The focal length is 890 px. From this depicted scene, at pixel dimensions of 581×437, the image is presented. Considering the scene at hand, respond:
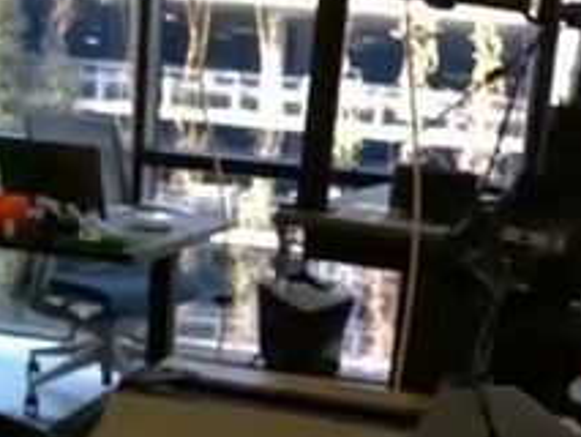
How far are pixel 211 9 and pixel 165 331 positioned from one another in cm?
144.3

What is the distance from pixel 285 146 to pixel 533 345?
2.686m

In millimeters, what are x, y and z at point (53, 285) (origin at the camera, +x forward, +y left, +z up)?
(3196, 829, -241)

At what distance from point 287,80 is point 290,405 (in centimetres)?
260.6

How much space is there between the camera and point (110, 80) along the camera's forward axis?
350.8 cm

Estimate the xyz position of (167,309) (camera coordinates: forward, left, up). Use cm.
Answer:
(239.9, 32.3, -24.8)

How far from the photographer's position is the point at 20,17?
3.552 m

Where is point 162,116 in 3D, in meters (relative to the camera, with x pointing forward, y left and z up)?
(3.483, 0.482, 0.386)

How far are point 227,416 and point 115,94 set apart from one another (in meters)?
2.879

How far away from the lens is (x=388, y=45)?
3035mm

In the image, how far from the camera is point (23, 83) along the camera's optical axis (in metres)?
3.596

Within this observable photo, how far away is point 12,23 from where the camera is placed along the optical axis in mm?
3566

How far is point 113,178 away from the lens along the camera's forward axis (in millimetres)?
2742

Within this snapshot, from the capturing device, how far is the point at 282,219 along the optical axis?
1242mm

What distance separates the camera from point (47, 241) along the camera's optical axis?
2.112 m

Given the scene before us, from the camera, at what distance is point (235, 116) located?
341.3 centimetres
